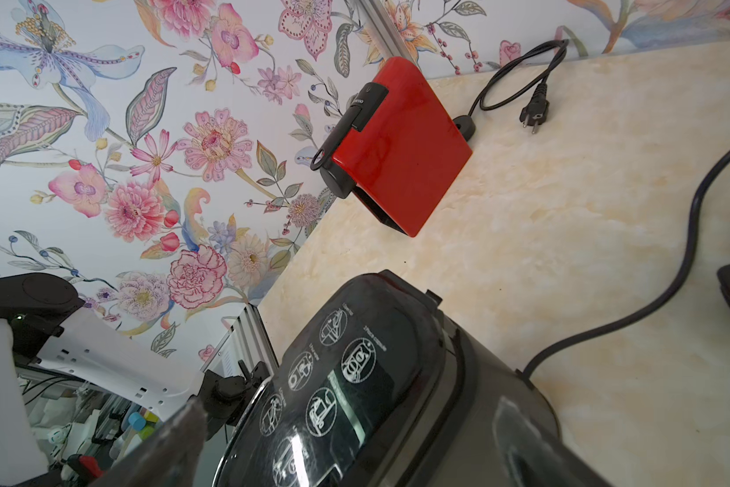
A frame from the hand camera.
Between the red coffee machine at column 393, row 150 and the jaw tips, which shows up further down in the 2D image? The jaw tips.
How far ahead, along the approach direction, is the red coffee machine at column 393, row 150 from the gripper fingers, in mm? Around 410 mm.
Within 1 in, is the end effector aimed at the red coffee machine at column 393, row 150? Nope.
